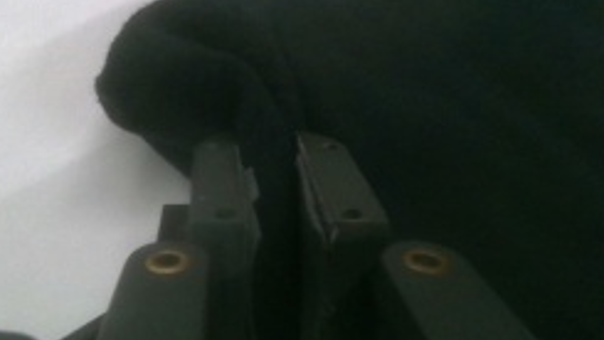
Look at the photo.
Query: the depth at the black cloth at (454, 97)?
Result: 6.7 in.
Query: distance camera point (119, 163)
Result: 4.6 in.
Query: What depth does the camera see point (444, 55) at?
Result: 6.8 in.
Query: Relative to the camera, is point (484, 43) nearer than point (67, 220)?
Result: No.
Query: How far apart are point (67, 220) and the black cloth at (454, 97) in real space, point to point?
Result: 4.6 in.
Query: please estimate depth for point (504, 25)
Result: 7.3 in.
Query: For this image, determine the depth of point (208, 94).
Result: 4.3 in.
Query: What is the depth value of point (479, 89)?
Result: 6.9 in.
